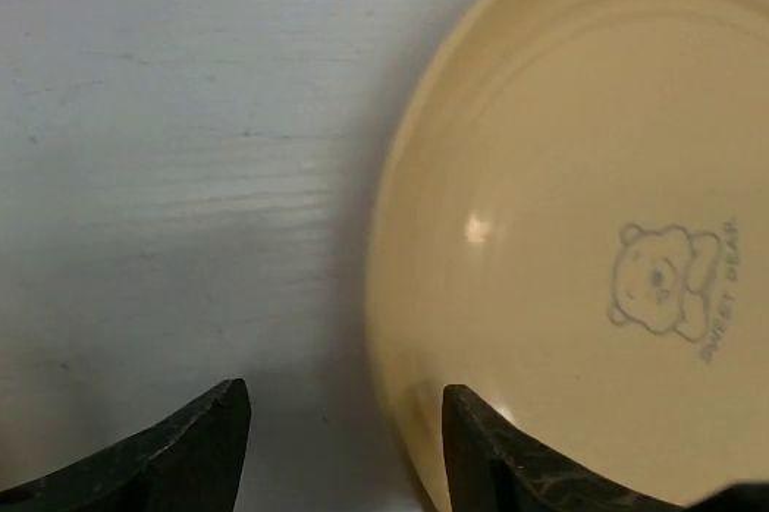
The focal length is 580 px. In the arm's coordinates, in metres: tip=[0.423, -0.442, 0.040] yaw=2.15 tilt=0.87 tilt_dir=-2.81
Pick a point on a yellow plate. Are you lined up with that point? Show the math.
Yellow plate: pixel (606, 253)
Where the gripper would land if it went straight down: (331, 389)
Offset right in the image ≈ 0.081 m
Offset up in the image ≈ 0.039 m
Image right, in the arm's axes = (cos(yaw), sin(yaw)) = (cos(2.15), sin(2.15)) = (-0.547, 0.837)
Image up, in the arm's axes = (-sin(yaw), cos(yaw)) = (-0.837, -0.547)
Move = offset right × image right + offset up × image up = 0.081 × (-0.547, 0.837) + 0.039 × (-0.837, -0.547) = (-0.077, 0.046) m
New position = tip + move = (0.423, -0.442) + (-0.077, 0.046) = (0.346, -0.396) m
Distance to move = √((-0.077)² + 0.046²) = 0.090 m
Lined up (within 0.02 m)? 0.090 ≥ 0.02, so no
